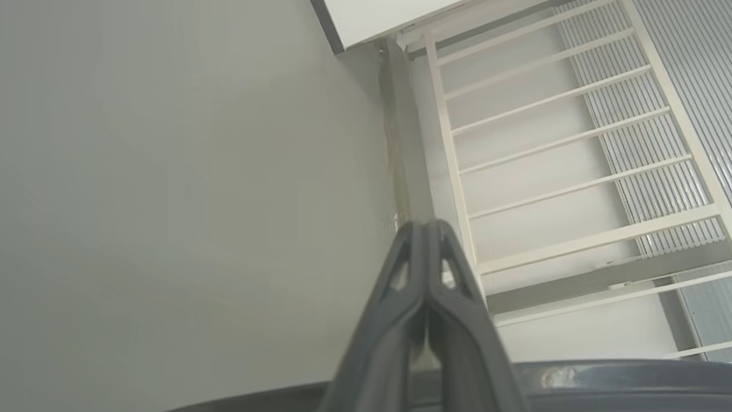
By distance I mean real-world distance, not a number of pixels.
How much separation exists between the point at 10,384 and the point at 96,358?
0.086 metres

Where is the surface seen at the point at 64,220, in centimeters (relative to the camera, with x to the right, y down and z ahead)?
(-35.8, 1.5, 57.1)

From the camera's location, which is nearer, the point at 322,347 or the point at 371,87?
the point at 322,347

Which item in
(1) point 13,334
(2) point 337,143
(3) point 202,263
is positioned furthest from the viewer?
(2) point 337,143

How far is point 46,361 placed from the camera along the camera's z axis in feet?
1.696

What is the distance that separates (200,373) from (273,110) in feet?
1.753

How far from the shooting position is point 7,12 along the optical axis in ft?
1.866

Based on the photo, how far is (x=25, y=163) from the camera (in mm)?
550

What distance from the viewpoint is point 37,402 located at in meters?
0.501

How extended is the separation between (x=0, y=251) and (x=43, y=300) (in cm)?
6.8

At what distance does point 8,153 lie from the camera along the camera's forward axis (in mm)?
537

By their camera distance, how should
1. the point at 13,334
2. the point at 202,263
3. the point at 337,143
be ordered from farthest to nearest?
the point at 337,143
the point at 202,263
the point at 13,334

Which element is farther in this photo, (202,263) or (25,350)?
(202,263)

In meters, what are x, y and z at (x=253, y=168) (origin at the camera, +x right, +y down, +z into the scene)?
(-0.212, -0.074, 0.866)

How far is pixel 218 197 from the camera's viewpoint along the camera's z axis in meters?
0.776

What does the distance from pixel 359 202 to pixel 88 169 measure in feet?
2.237

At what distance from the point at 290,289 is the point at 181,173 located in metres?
0.294

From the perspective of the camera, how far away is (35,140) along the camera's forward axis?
1.853 feet

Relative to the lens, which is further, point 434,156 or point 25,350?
point 434,156

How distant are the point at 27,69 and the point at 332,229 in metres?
0.628

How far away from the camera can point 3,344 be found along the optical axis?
49.0 cm

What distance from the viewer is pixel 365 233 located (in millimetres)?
1179

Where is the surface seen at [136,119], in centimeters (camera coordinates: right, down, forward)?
(-34.2, -13.2, 68.9)
